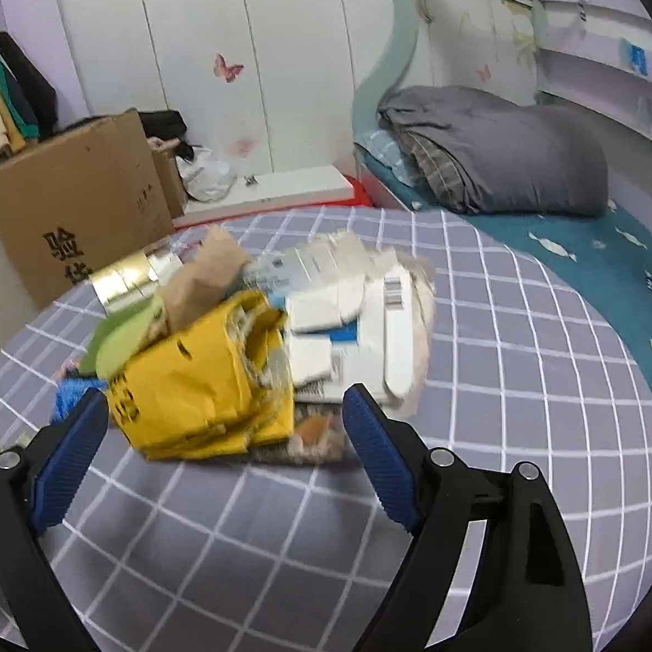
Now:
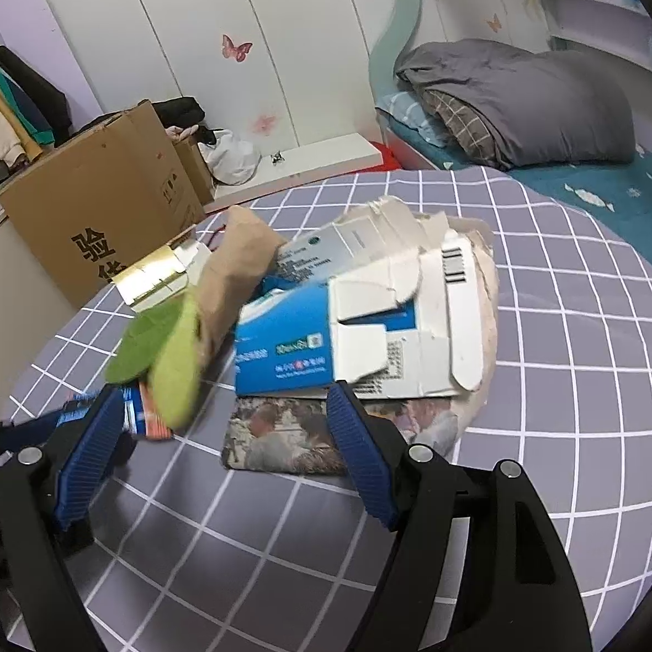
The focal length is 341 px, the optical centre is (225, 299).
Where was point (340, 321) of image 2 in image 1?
[293, 332]
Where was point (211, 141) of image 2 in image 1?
[189, 156]
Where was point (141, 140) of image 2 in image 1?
[123, 147]
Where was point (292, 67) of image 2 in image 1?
[279, 93]
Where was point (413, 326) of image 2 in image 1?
[354, 341]
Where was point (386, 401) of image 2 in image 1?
[327, 403]
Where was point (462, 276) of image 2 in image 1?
[400, 303]
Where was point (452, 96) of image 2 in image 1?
[429, 140]
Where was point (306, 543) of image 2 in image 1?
[252, 524]
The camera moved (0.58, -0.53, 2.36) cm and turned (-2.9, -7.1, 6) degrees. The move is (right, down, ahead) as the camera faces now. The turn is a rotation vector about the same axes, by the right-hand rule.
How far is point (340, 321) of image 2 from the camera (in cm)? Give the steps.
Match in image 1: (293, 332)
Lens distortion: small
Without the rotation = (293, 332) rotated by (2.9, 7.1, -6) degrees = (340, 306)
Disparity in y = 306 - 321 = -15 px
Pixels from centre = 306 - 299 = 7 px
Depth = (focal length * move down - pixels from centre * move ahead) / disparity = (341 * (-0.53) - 7 * 2.36) / (-15) = (-180.73 - 16.52) / (-15) = -197.25 / (-15) = 13.2 cm
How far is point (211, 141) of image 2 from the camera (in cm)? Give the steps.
Match in image 1: (189, 156)
Lens distortion: too large to triangulate
Estimated depth: about 118.5 cm
